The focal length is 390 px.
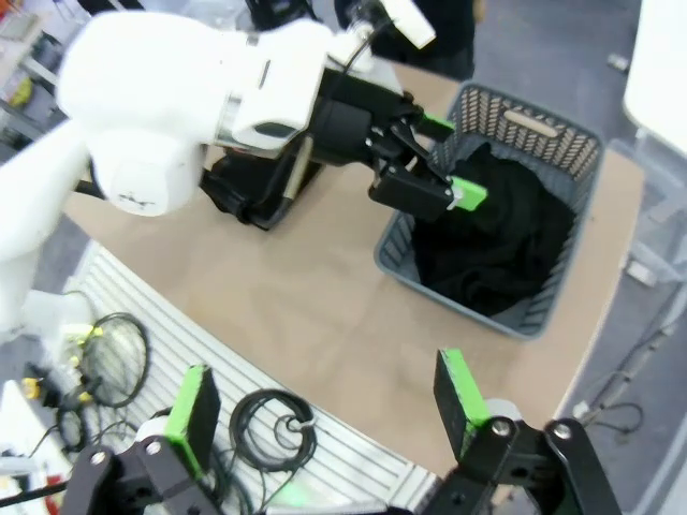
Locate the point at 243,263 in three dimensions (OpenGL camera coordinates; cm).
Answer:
(-17.0, 0.6, -65.5)

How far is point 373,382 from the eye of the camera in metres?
0.559

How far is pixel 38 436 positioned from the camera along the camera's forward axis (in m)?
0.802

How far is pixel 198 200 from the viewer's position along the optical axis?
709 millimetres

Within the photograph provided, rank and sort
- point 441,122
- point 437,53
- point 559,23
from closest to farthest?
point 441,122
point 437,53
point 559,23

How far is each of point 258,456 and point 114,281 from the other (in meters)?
0.583

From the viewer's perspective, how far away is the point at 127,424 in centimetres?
80.4

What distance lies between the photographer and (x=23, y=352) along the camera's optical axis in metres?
1.935

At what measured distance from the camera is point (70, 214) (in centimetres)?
81.9

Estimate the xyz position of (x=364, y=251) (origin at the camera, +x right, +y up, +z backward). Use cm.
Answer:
(3.4, 2.4, -60.6)

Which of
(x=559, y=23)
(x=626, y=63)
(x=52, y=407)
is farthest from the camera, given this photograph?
(x=559, y=23)

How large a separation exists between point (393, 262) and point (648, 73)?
67.4cm

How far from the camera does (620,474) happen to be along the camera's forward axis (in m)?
1.094

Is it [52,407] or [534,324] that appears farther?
[52,407]

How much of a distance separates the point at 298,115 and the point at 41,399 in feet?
3.751

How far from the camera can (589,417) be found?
1.182 meters

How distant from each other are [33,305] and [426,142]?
937 millimetres

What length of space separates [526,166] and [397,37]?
45.9cm

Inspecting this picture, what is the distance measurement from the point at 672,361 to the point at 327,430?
143.1cm

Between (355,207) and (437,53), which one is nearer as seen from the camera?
(355,207)

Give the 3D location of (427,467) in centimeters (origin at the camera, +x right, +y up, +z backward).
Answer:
(12.4, -29.2, -51.0)

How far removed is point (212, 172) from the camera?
2.147 feet

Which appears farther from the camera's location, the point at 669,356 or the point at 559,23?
the point at 559,23
